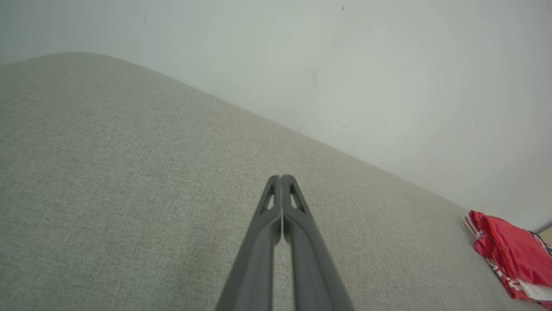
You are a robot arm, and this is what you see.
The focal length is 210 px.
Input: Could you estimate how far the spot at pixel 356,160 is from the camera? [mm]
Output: 442 mm.
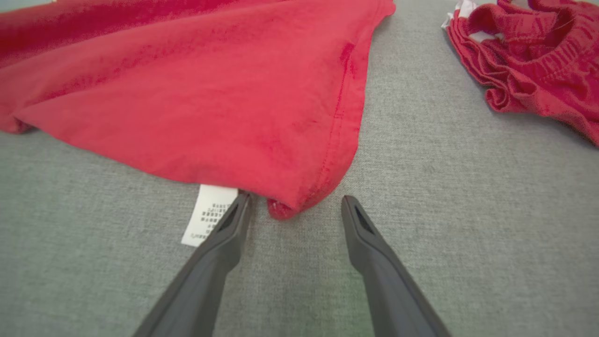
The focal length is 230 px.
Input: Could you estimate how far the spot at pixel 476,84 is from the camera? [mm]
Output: 168 mm.
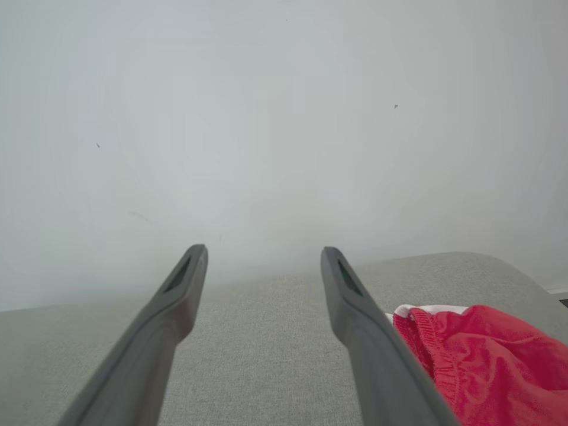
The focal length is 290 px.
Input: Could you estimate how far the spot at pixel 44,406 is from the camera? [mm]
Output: 295 mm.
